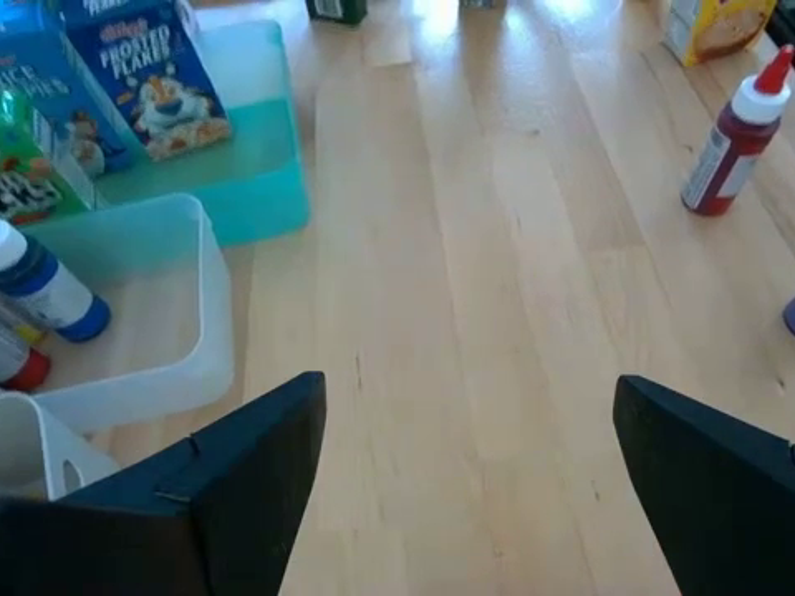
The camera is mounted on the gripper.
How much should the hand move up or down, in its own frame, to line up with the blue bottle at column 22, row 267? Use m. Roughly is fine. The gripper's vertical error to the blue bottle at column 22, row 267, expressed in its own frame, is 0.03 m down.
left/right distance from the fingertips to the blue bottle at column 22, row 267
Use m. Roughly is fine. Taken left-right from the claw, the blue bottle at column 22, row 267 is located 0.24 m left.
